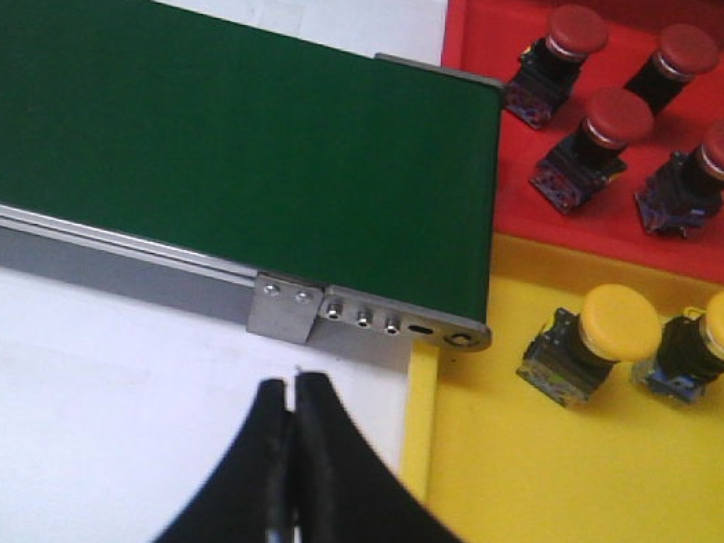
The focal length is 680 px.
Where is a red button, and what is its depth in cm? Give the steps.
Pixel: (688, 49)
Edges: (659, 49), (717, 49)
Size in the image = 717 - 659 = 58 px
Actual size: about 3.5 cm
Depth = focal length * actual size / size in the image = 680 * 3.5 / 58 = 41.0 cm
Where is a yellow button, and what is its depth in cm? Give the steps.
Pixel: (621, 329)
Edges: (580, 322), (658, 322)
Size in the image = 658 - 580 = 78 px
Actual size: about 3.5 cm
Depth = focal length * actual size / size in the image = 680 * 3.5 / 78 = 30.5 cm
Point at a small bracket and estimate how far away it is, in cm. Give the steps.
Pixel: (283, 311)
Edges: (252, 301), (315, 317)
Size in the image = sqrt((315 - 252)^2 + (317 - 301)^2) = 65 px
Actual size: about 3.3 cm
Depth = focal length * actual size / size in the image = 680 * 3.3 / 65 = 34.5 cm
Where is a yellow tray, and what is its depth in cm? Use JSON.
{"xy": [605, 495], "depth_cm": 35.3}
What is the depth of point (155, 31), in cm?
38.1
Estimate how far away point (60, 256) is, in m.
0.386
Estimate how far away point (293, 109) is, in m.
0.367
